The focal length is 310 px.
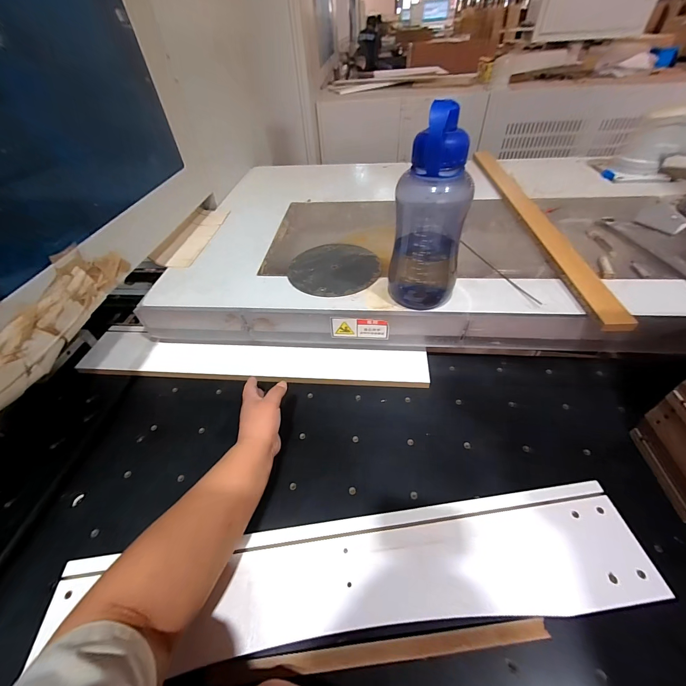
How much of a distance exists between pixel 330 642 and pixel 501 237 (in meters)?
0.735

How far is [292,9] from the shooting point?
1430mm

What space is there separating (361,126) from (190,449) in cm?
212.3

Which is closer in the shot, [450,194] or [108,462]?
[450,194]

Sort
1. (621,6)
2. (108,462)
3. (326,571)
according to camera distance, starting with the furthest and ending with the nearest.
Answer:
(621,6)
(108,462)
(326,571)

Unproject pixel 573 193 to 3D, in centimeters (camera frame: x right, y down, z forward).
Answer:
(54.9, -35.6, 74.4)

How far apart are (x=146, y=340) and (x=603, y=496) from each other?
800 millimetres

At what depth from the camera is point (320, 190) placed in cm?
85.8

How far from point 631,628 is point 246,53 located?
1.664 meters

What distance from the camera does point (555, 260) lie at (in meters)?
0.552

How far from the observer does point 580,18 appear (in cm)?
174.3

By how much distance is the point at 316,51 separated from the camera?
6.295 ft

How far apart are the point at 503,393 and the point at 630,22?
2.476 meters

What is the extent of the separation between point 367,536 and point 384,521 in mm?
30

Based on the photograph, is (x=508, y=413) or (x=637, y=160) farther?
(x=637, y=160)

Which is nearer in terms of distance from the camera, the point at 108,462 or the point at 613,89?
the point at 108,462

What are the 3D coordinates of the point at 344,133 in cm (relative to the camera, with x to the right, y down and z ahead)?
(1.2, -130.6, 194.9)

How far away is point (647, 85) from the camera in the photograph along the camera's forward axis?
5.722ft

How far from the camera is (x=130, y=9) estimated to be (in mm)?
539

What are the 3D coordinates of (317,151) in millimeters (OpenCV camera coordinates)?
(-160, -1201, 1955)

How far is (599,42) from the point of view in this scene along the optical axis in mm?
1785

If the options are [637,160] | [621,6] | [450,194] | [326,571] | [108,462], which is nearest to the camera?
[326,571]

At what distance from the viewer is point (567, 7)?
5.694 feet
